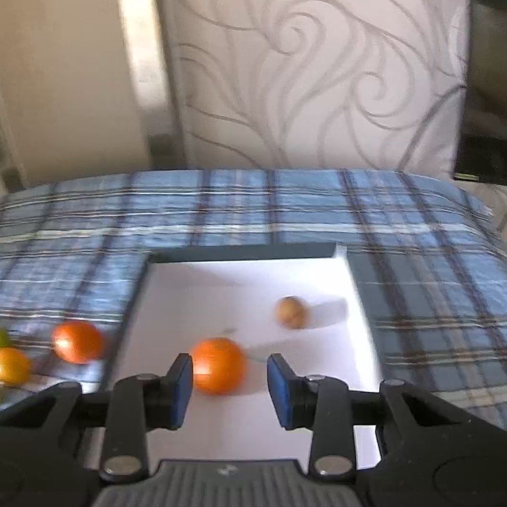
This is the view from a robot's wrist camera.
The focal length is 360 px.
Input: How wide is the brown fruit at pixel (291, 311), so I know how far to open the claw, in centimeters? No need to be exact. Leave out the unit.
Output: 3
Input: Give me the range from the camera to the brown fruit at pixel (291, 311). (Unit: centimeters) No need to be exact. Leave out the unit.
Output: 27
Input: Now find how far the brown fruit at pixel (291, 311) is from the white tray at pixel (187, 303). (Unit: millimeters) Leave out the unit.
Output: 91
